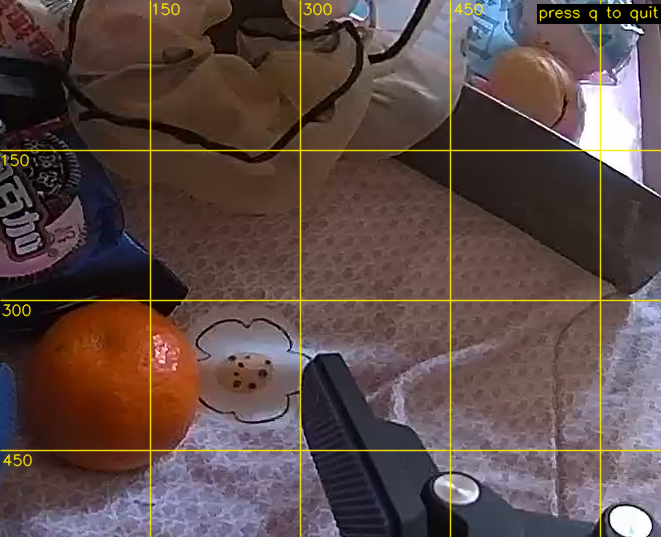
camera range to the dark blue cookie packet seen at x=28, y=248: 0.129 metres
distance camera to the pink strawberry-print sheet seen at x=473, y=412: 0.161 metres
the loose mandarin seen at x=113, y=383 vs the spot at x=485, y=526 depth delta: 0.043 metres
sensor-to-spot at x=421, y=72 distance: 0.142 metres
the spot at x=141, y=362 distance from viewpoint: 0.125 metres
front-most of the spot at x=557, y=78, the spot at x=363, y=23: the spot at x=363, y=23
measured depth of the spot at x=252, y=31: 0.149 metres
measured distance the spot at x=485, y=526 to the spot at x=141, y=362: 0.078 metres
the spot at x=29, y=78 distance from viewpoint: 0.134 metres
